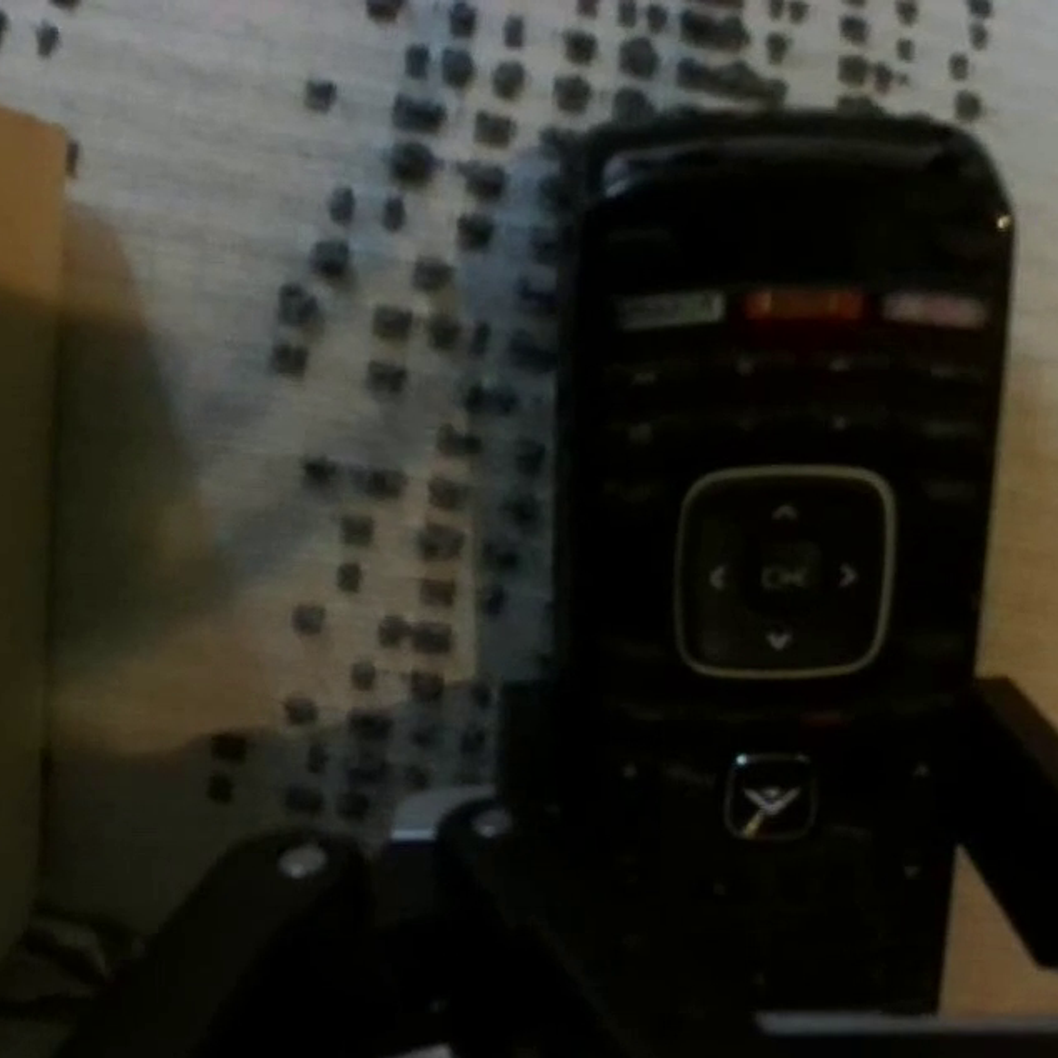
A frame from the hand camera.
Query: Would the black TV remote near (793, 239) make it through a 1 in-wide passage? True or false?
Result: false
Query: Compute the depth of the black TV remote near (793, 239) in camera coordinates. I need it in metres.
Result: 0.138 m
